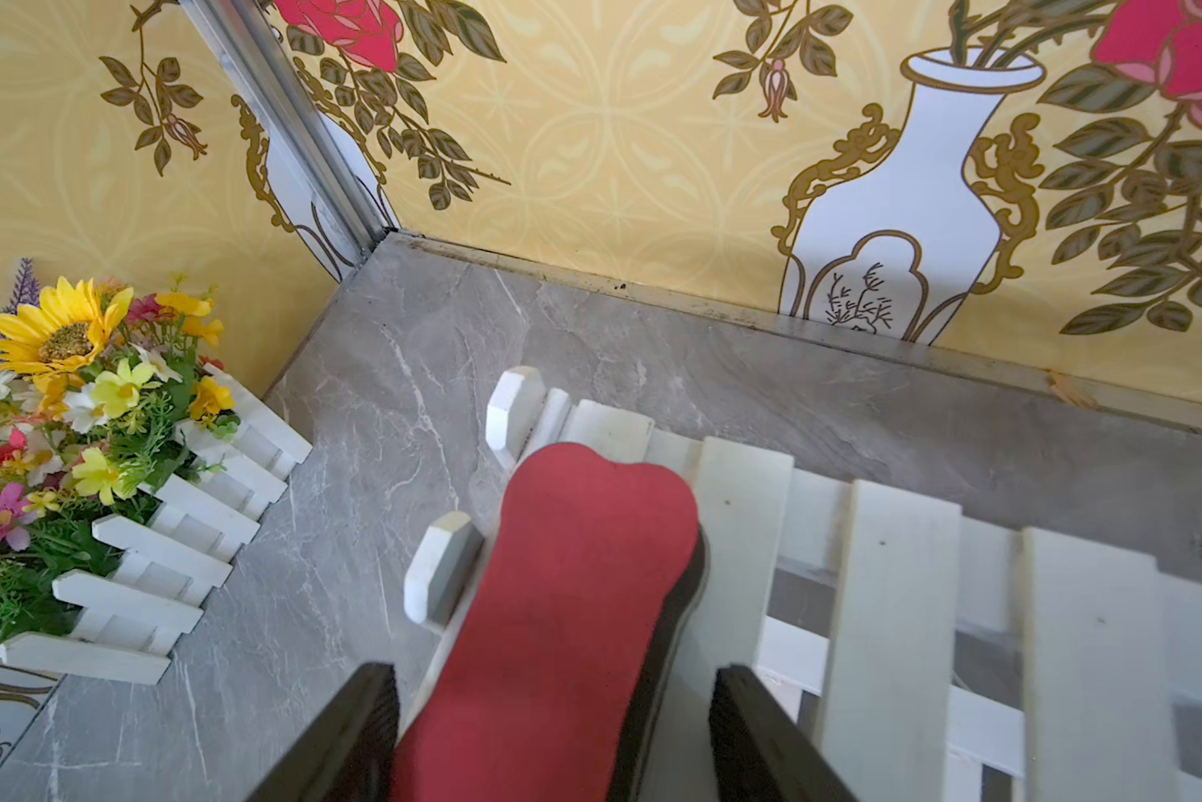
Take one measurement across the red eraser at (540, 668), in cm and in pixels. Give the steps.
Real size ~ 3.5 cm
Edge pixels: (454, 645), (661, 700)
Apparent size = sqrt((661 - 454)**2 + (700 - 645)**2) = 214 px
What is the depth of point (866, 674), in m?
0.095
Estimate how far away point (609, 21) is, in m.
0.350
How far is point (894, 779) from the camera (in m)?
0.087
